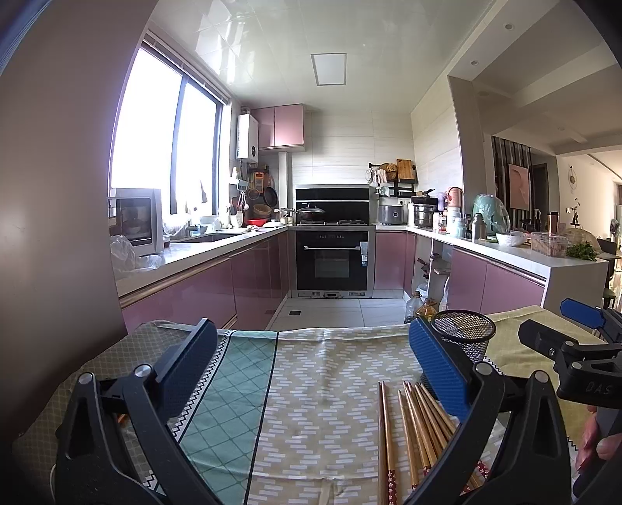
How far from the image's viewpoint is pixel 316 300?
2560mm

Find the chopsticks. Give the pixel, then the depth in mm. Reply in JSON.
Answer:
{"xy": [420, 419], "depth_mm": 202}

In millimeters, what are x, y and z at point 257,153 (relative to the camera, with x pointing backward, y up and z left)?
(-2764, 1224, 681)

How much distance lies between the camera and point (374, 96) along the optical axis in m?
2.297

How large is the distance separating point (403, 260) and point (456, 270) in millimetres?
1190

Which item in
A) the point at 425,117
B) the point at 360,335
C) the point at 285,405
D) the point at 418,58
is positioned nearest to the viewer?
the point at 285,405

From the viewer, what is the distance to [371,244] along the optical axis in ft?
8.029

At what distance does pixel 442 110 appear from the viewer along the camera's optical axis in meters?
1.750

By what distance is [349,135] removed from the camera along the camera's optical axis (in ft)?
9.238

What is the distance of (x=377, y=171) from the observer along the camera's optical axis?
110.40 inches

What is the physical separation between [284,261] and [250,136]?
1.456 meters

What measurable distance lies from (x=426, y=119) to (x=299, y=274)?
228.4 centimetres

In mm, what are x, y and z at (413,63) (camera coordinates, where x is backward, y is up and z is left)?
(-1489, 1672, -900)

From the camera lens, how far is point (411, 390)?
0.846 feet

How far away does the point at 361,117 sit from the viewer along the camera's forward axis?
2.750 metres

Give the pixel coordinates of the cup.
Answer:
(464,338)

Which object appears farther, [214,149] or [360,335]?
[214,149]

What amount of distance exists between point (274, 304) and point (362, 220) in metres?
1.458

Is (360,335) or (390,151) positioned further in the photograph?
(390,151)
